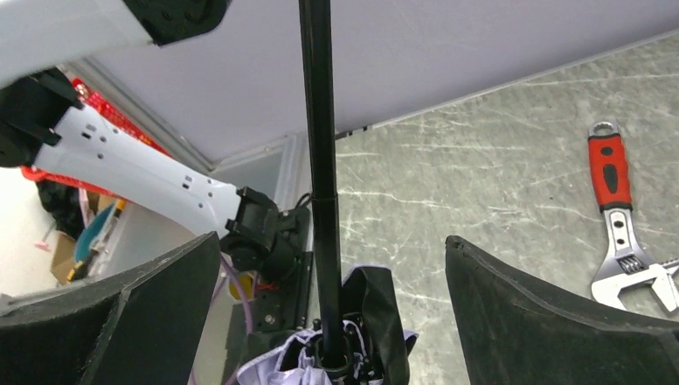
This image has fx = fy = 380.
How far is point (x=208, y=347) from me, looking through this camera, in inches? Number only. 21.7
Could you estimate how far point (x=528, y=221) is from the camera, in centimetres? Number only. 45.2
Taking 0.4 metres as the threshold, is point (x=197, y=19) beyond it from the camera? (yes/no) no
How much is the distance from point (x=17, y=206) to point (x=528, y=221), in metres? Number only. 2.644
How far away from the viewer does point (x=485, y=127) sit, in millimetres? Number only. 564
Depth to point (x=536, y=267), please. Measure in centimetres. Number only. 41.8
